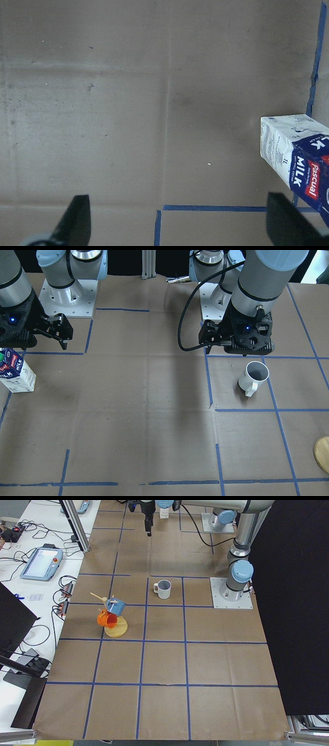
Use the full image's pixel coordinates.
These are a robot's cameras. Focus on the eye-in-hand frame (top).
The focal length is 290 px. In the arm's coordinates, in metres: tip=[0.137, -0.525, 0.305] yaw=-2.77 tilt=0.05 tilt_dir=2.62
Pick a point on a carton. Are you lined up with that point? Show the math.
Carton: at (311, 165)
Where the gripper would land: (158, 106)
Offset right in the image ≈ 0.170 m
Offset up in the image ≈ -0.048 m
Image right, in the arm's axes = (cos(yaw), sin(yaw)) = (cos(-2.77), sin(-2.77)) = (-0.932, -0.363)
Image up, in the arm's axes = (-sin(yaw), cos(yaw)) = (0.363, -0.932)
Move = offset right × image right + offset up × image up = 0.170 × (-0.932, -0.363) + (-0.048) × (0.363, -0.932) = (-0.176, -0.017) m
New position = tip + move = (0.137, -0.525) + (-0.176, -0.017) = (-0.039, -0.542) m
Length of the move = √((-0.176)² + (-0.017)²) = 0.177 m
Lined up (within 0.02 m)? 0.177 ≥ 0.02, so no
